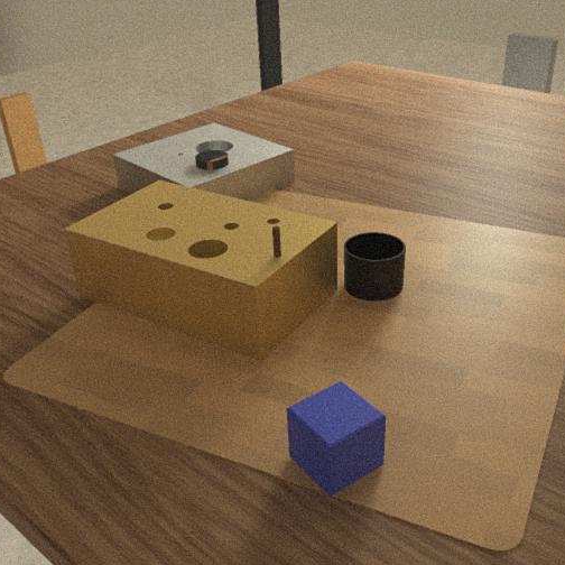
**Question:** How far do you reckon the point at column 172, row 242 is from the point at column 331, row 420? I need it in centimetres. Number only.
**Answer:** 22.6

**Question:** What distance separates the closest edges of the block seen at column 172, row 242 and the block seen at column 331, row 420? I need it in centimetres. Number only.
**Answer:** 9.7

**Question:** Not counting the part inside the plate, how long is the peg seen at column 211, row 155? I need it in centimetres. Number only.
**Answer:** 1.0

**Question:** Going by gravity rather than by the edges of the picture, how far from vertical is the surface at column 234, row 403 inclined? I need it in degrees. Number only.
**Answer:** 90

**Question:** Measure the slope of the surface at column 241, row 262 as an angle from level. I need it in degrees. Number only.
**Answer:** 0

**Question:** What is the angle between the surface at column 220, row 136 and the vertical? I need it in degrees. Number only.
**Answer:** 88

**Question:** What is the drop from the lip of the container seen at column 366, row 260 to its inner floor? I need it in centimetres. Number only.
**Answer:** 3.7

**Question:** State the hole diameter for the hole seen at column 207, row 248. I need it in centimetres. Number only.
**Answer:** 3.2

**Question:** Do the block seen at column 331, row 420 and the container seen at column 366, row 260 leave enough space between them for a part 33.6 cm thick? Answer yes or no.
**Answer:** No.

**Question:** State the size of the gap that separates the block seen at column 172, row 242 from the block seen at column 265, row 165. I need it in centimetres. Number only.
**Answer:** 4.8

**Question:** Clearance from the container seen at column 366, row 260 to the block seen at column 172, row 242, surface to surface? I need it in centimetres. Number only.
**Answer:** 0.7

